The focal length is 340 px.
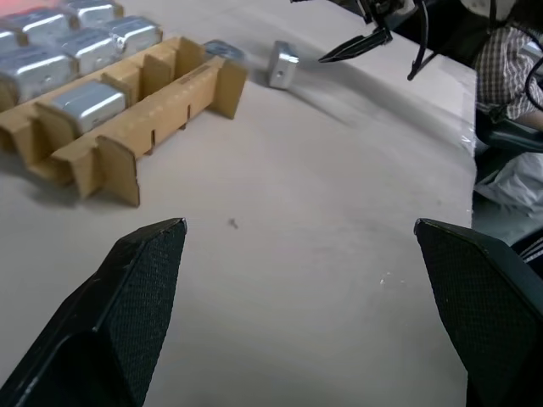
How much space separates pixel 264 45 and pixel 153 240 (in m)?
0.407

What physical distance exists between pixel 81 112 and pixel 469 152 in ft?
1.327

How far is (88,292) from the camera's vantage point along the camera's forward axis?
62mm

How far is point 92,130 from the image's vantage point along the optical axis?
0.200m

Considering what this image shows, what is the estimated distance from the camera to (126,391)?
6.3cm

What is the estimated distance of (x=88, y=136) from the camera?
19.5 centimetres

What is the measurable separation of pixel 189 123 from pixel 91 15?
116mm

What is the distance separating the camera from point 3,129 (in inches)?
7.46

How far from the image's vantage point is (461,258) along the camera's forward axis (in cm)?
7.9

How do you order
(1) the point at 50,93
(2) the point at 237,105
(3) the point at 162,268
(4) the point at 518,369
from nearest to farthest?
(4) the point at 518,369 → (3) the point at 162,268 → (1) the point at 50,93 → (2) the point at 237,105

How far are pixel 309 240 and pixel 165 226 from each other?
15.4cm

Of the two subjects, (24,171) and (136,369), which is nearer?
(136,369)

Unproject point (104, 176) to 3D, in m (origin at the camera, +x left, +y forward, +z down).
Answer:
(0.104, 0.207, -0.020)

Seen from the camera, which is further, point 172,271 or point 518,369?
point 172,271

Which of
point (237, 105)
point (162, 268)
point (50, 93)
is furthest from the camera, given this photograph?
point (237, 105)

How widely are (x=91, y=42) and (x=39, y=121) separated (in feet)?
0.264

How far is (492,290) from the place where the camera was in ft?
0.221

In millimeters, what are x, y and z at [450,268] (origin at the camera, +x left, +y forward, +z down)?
(-45, 84, 15)

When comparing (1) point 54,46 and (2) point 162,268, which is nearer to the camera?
(2) point 162,268

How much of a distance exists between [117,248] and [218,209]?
15.9cm

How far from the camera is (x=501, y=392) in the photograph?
6.5cm

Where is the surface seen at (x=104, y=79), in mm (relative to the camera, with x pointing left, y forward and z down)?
(112, 222, -87)

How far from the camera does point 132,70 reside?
0.251 m
